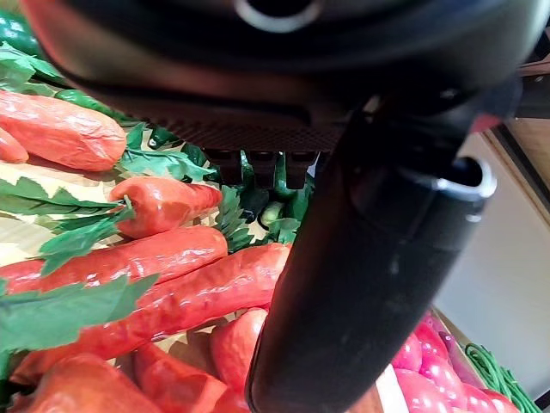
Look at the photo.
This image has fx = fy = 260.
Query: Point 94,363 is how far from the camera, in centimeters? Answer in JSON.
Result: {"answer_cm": 9.2}
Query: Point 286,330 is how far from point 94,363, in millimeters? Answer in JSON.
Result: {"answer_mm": 77}
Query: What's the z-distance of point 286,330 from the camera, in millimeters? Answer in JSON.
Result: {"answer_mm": 66}
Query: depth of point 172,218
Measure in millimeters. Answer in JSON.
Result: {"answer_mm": 182}
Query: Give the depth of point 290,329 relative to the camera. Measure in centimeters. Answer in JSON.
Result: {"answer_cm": 6.6}
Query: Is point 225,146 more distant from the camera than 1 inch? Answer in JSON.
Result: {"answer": true}
